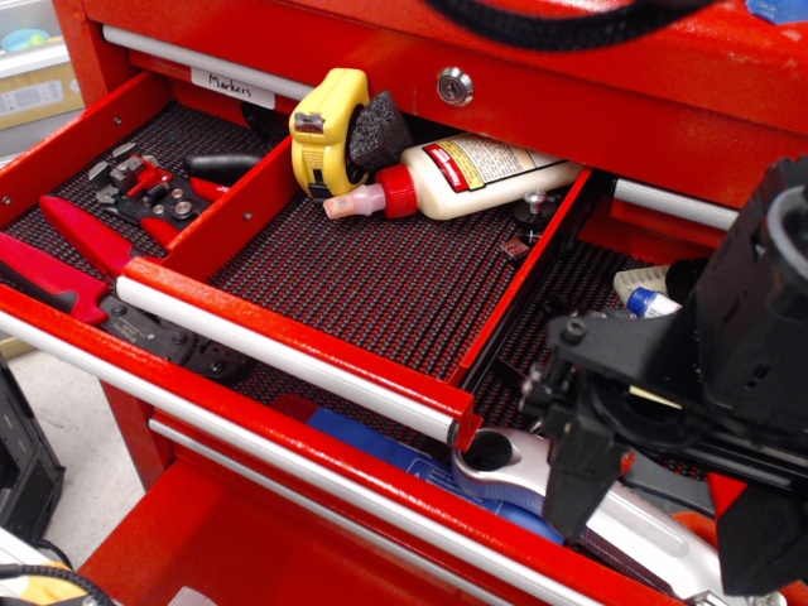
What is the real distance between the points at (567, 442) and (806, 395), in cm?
5.4
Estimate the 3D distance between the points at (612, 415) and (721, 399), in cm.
2.6
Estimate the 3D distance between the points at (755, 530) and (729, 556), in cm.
1.5
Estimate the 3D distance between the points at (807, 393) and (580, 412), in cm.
4.9
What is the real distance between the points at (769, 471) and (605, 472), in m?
0.041
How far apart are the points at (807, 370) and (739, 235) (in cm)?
4.0
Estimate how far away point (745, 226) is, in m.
0.182
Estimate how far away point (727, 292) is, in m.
0.180
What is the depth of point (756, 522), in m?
0.213
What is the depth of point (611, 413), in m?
0.186
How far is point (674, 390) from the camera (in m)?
0.175
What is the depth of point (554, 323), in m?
0.183
